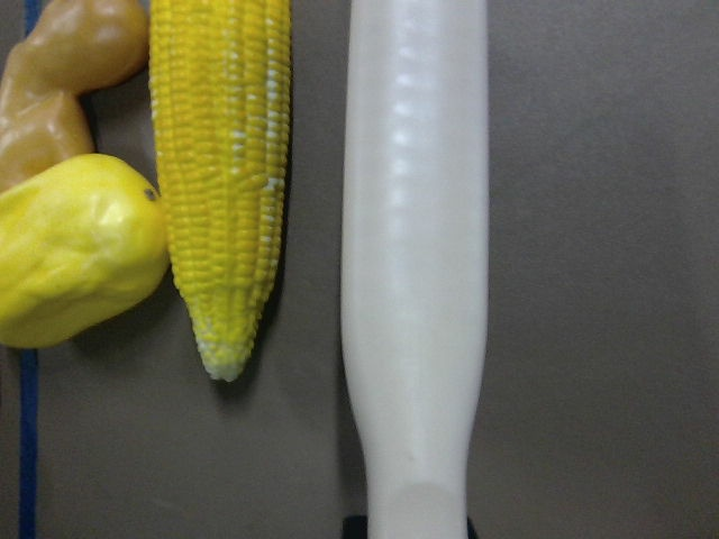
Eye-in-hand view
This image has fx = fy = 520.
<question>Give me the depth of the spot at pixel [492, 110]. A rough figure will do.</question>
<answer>8 inches</answer>
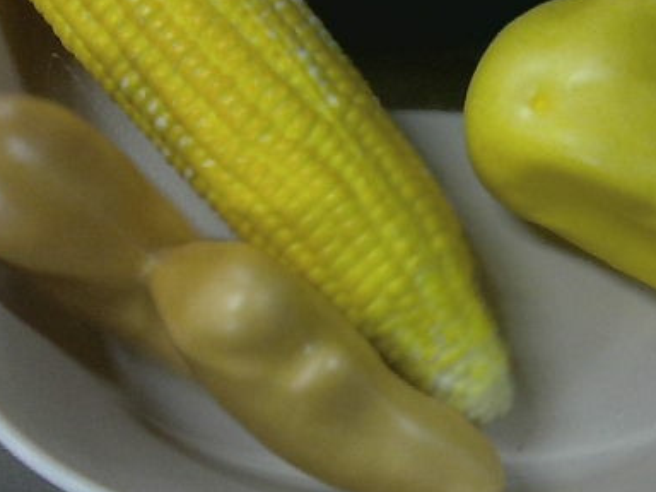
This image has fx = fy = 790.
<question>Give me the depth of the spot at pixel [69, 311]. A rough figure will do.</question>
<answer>8 inches</answer>
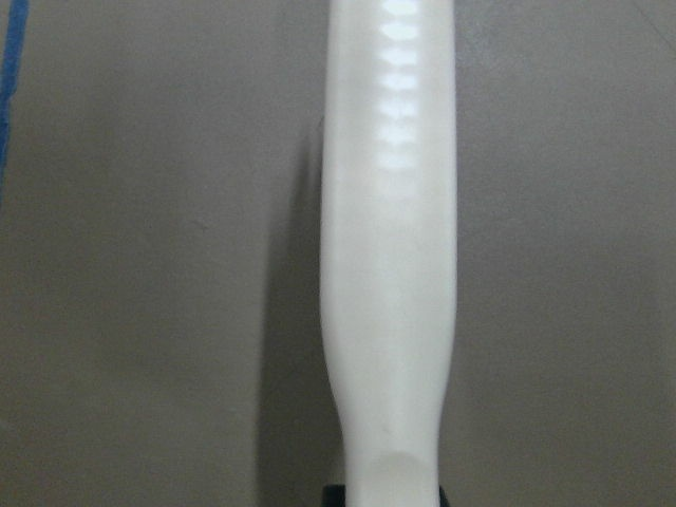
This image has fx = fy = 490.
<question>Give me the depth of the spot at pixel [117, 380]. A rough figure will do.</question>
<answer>9 inches</answer>
